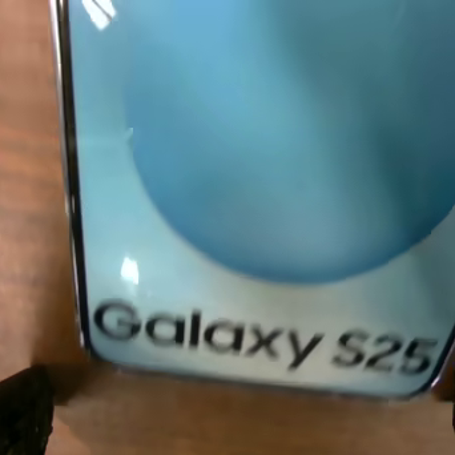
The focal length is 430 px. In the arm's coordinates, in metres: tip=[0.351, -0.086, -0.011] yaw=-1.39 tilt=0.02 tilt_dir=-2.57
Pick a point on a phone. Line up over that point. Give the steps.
Phone: at (286, 173)
Where the gripper would land: (257, 391)
Gap right in the image ≈ 0.004 m
Gap up in the image ≈ 0.051 m
Image right, in the arm's axes = (cos(yaw), sin(yaw)) = (cos(-1.39), sin(-1.39)) = (0.180, -0.984)
Image up, in the arm's axes = (-sin(yaw), cos(yaw)) = (0.984, 0.180)
Move = gap right × image right + gap up × image up = 0.004 × (0.180, -0.984) + 0.051 × (0.984, 0.180) = (0.051, 0.005) m
Goal = tip + move = (0.351, -0.086) + (0.051, 0.005) = (0.402, -0.081) m
Distance to move = √(0.051² + 0.005²) = 0.051 m
Lined up before moving (within 0.02 m)? 0.051 ≥ 0.02, so no
